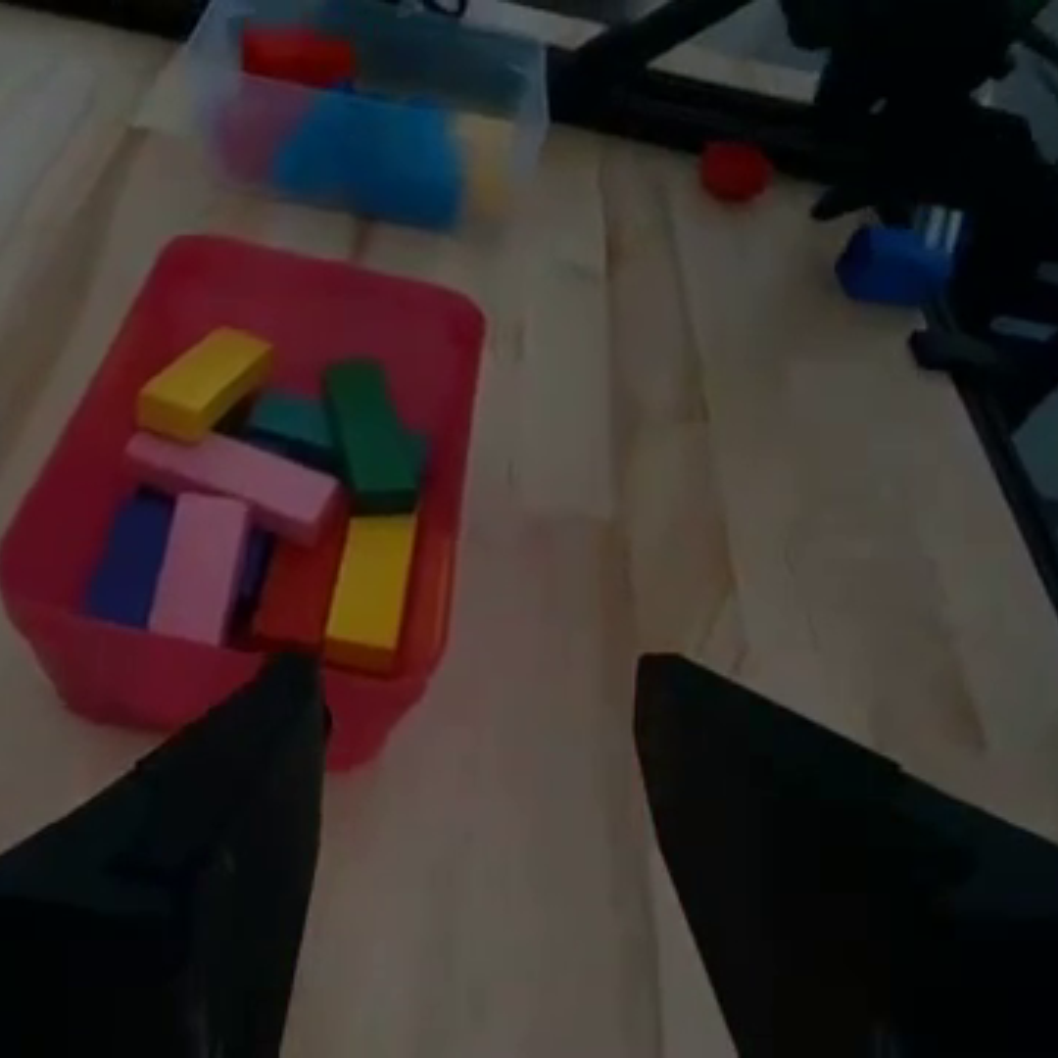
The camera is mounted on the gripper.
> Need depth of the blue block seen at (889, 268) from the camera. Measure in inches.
The camera is 21.2 in from the blue block seen at (889, 268).
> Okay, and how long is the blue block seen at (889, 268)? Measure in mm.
Around 64 mm long.
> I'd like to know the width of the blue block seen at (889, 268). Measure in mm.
roughly 42 mm
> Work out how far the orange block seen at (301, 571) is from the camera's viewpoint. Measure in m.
Roughly 0.337 m from the viewpoint.
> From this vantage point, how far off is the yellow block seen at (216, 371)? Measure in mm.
The depth is 360 mm.
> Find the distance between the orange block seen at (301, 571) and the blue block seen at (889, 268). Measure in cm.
Just about 40.7 cm.
